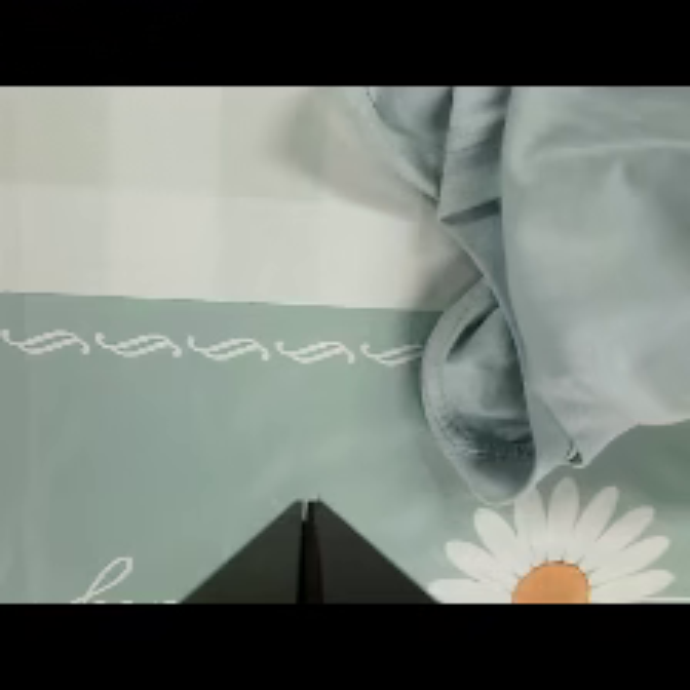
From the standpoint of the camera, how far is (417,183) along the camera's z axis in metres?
0.281

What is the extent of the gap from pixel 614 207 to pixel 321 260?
123mm

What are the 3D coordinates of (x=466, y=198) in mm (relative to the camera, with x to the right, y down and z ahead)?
(67, -74, 284)

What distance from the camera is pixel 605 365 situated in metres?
0.307

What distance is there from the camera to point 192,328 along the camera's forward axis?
0.946 ft

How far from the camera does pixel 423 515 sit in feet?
1.051

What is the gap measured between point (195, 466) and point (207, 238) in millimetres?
97

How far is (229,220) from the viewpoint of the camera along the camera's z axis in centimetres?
27.8

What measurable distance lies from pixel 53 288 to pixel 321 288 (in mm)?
107

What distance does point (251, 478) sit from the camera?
309mm

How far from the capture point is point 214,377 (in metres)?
0.295

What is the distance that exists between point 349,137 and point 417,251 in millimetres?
53

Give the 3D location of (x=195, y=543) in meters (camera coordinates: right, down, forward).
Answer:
(-0.046, 0.072, 0.315)

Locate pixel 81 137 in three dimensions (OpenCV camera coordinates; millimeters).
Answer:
(-81, -92, 264)

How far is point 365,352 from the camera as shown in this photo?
0.980ft

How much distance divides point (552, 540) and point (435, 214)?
0.518 feet

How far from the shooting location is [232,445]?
0.996 feet

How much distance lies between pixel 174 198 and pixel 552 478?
7.99 inches
